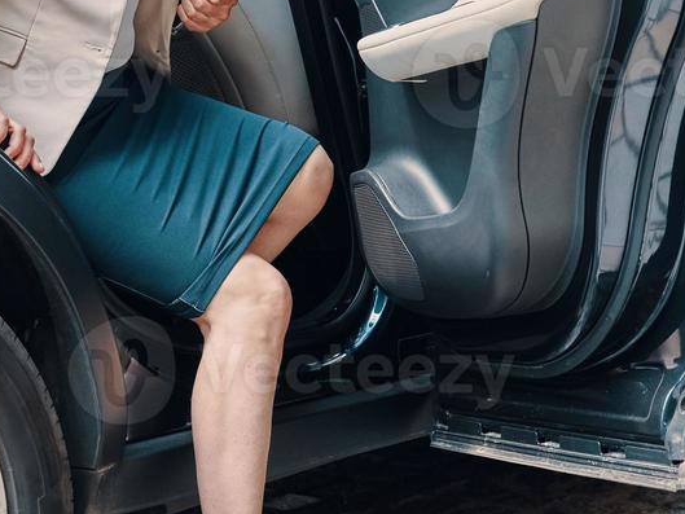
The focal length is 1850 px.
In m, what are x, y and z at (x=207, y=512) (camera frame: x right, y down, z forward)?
(-0.19, 0.37, 2.69)

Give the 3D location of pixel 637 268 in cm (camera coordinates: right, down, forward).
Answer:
(44, 2, 282)

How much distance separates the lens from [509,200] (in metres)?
2.75

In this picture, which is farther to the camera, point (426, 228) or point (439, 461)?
point (439, 461)

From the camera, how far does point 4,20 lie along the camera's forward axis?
8.75ft

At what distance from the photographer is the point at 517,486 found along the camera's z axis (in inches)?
154

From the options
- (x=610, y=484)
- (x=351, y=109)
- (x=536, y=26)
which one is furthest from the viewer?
(x=610, y=484)

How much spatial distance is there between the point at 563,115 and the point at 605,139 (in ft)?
0.29

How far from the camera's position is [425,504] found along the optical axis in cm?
381

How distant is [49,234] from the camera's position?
101 inches

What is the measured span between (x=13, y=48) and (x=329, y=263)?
0.72 meters

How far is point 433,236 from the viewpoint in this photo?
2.84 metres

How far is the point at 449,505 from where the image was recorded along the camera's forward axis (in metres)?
3.79

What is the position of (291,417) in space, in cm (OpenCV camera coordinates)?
(-8, 25, 291)

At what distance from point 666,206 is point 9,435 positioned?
1.04 m

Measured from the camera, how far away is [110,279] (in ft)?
8.85

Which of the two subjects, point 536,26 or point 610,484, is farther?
point 610,484

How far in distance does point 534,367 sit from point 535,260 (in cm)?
23

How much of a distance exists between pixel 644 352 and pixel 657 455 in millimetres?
165

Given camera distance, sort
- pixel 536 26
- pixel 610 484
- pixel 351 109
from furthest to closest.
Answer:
1. pixel 610 484
2. pixel 351 109
3. pixel 536 26

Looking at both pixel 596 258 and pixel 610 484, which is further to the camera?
pixel 610 484

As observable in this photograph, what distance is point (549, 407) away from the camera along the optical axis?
2.99 metres

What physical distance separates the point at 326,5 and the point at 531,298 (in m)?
0.63
